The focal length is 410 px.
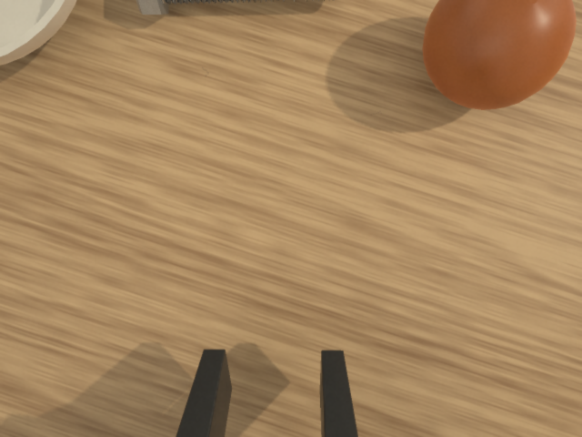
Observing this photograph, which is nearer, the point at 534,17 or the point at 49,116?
the point at 534,17

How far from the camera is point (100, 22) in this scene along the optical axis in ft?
0.559

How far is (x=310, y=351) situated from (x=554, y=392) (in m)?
0.096

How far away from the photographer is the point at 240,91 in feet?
0.552

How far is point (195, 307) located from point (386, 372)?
8.0 cm

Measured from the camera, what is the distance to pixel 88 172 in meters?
0.167

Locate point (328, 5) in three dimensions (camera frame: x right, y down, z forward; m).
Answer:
(0.016, -0.088, 0.170)

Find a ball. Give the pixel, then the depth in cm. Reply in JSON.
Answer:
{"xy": [496, 48], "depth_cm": 12.5}

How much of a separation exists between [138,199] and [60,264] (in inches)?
1.59

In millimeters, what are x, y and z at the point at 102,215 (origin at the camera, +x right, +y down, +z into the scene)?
(-76, -1, 166)

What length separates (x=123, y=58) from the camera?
16.9 centimetres

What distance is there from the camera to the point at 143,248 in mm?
165

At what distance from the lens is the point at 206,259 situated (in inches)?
6.47

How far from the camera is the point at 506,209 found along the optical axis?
16.5 cm

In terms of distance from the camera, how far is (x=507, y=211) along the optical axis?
0.540 ft

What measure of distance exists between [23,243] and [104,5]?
0.339 ft

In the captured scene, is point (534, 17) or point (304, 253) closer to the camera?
point (534, 17)
